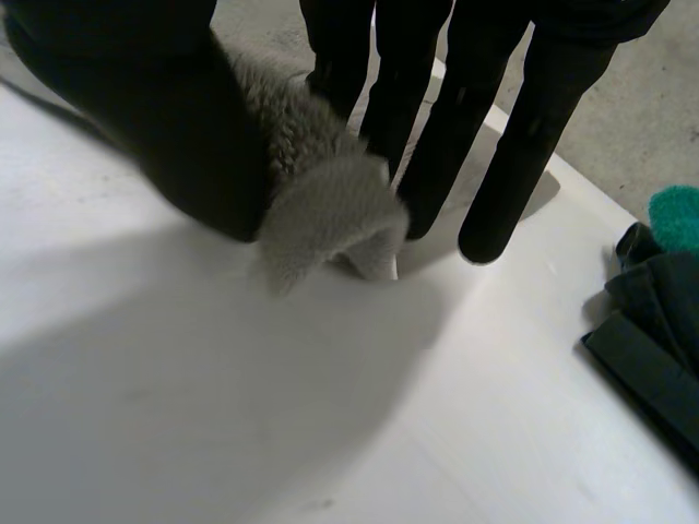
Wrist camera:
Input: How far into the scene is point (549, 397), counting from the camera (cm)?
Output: 16.1 cm
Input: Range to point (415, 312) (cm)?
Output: 15.6 cm
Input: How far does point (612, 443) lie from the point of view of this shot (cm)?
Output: 16.0 cm
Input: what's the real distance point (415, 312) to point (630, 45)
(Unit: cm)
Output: 52.4 cm
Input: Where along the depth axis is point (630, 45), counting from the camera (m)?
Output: 0.491 m
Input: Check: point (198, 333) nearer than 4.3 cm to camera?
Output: no
